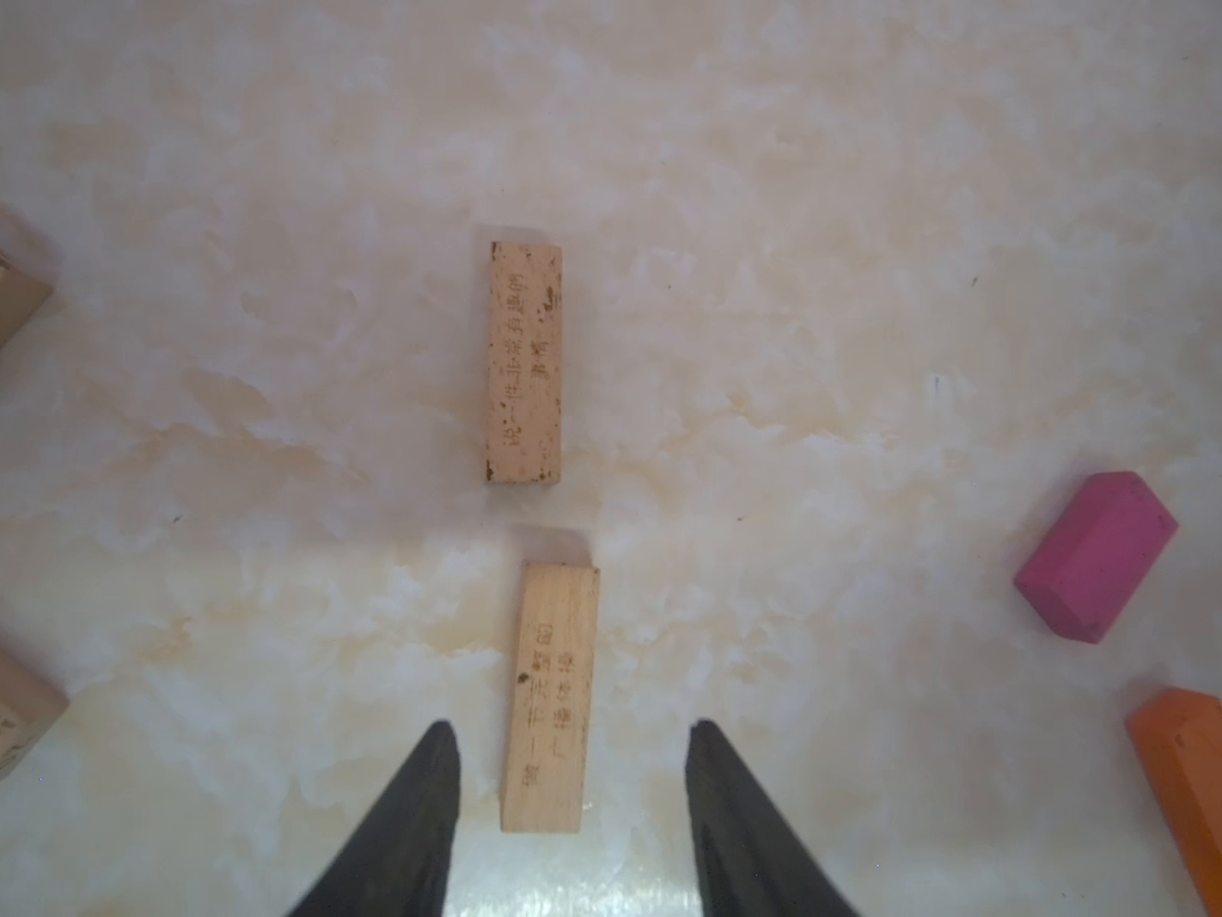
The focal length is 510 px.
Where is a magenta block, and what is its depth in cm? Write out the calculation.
Position in the image: (1094, 554)
Endpoints: (1046, 624), (1147, 484)
Apparent size = sqrt((1147 - 1046)**2 + (624 - 484)**2) = 173 px
Real size ~ 6.5 cm
Distance = focal length * real size / apparent size = 510 * 6.5 / 173 = 19.2 cm
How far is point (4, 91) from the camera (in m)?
0.164
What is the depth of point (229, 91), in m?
0.175
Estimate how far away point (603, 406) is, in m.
0.186
